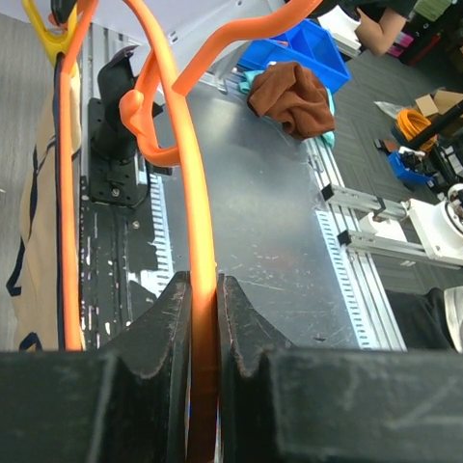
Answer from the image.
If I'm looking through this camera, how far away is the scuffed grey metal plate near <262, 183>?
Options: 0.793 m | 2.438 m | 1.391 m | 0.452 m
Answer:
0.793 m
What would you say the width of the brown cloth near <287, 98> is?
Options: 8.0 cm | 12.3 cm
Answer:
12.3 cm
